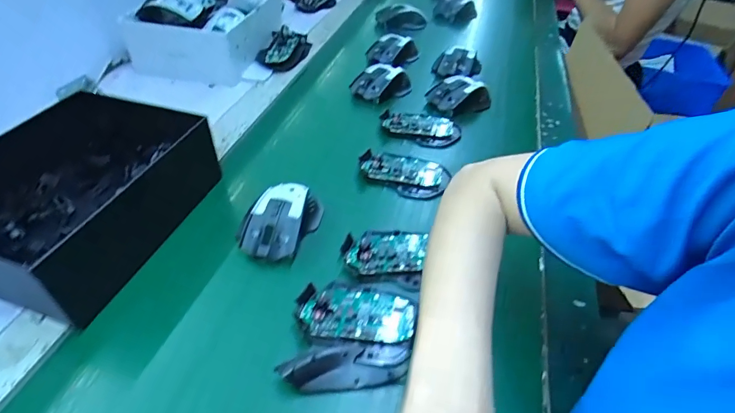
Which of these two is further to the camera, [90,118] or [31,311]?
[90,118]

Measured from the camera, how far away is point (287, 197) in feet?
1.461

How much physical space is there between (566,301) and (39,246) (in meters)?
0.510

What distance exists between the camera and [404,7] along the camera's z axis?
0.900 m

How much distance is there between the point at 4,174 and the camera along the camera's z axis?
43.9 cm

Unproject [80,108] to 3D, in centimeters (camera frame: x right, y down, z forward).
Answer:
(-34.0, -11.5, 47.6)

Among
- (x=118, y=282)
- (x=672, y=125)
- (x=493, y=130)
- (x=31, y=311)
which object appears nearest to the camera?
(x=672, y=125)

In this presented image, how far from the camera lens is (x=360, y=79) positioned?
2.151ft

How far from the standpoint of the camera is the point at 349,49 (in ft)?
2.726

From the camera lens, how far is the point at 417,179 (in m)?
0.510

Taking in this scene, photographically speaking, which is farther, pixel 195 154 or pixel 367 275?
pixel 195 154

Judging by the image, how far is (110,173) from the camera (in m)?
0.483

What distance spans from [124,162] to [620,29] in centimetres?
109.4

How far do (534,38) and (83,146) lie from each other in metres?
0.840

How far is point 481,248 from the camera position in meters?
0.293

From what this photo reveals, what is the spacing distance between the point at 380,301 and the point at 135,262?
28.3cm

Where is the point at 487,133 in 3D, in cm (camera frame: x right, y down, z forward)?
(18.0, -11.0, 62.6)

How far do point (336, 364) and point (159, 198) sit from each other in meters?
0.281

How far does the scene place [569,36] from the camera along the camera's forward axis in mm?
1127

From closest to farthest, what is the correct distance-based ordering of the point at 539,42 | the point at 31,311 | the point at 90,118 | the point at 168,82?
the point at 31,311, the point at 90,118, the point at 168,82, the point at 539,42

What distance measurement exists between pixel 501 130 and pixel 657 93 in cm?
117.4

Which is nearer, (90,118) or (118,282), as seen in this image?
(118,282)

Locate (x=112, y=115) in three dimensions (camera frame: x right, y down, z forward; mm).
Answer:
(-307, -110, 485)
